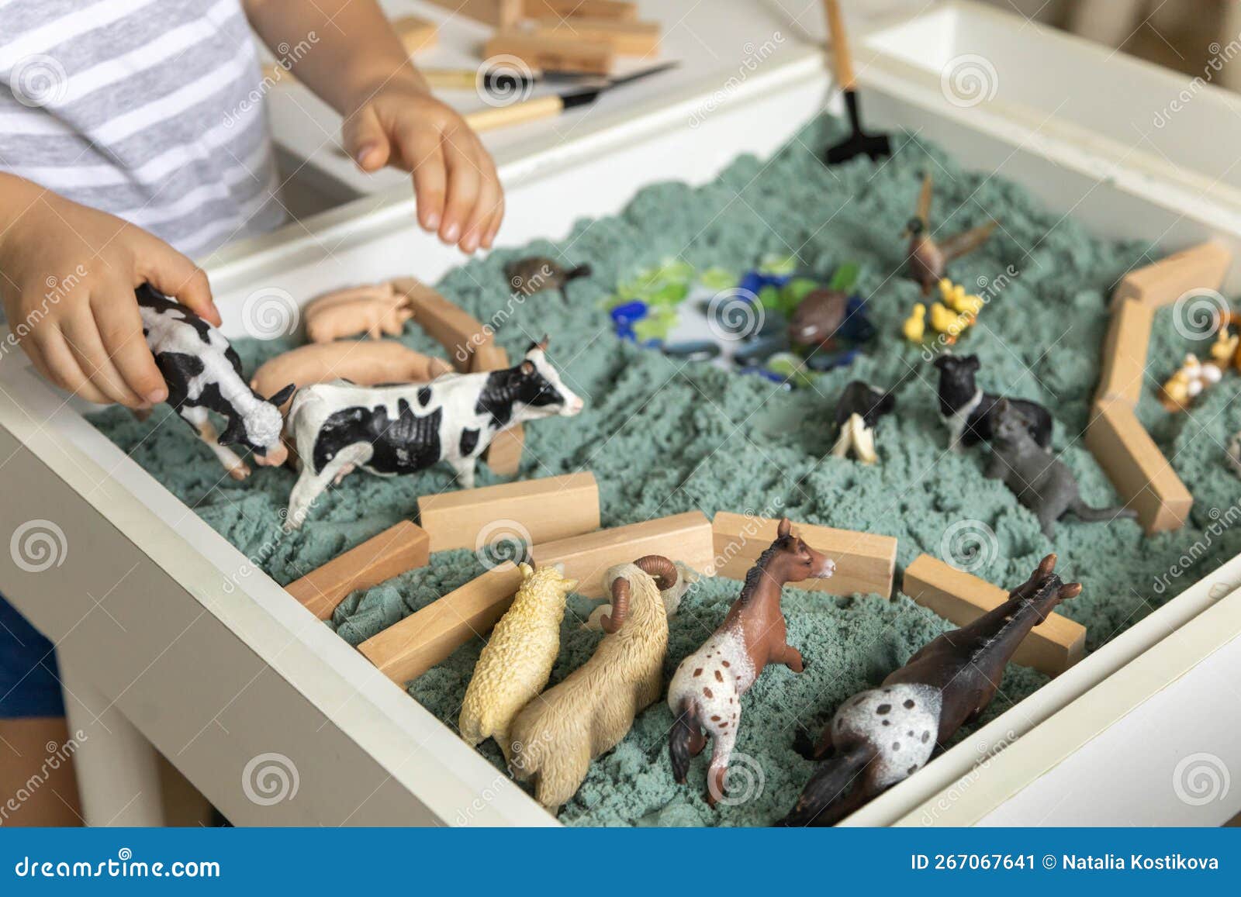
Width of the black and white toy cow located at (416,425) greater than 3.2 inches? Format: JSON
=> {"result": false}
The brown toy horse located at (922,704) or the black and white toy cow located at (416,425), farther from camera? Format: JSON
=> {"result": "black and white toy cow"}
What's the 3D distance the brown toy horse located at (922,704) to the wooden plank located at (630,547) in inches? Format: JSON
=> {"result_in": 5.2}
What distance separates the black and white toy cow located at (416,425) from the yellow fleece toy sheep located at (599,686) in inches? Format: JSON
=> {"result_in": 6.0}
